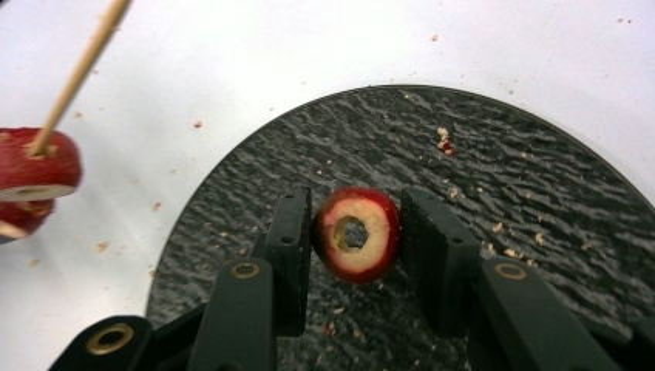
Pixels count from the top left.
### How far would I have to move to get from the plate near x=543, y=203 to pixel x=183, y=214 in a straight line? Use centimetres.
15.6 centimeters.

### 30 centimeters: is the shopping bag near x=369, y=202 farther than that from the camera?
I can't see the shopping bag here.

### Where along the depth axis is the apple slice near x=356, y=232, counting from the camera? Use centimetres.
10.5 centimeters.

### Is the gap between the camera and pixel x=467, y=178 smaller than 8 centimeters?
No.

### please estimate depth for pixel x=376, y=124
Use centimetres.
15.4 centimeters.

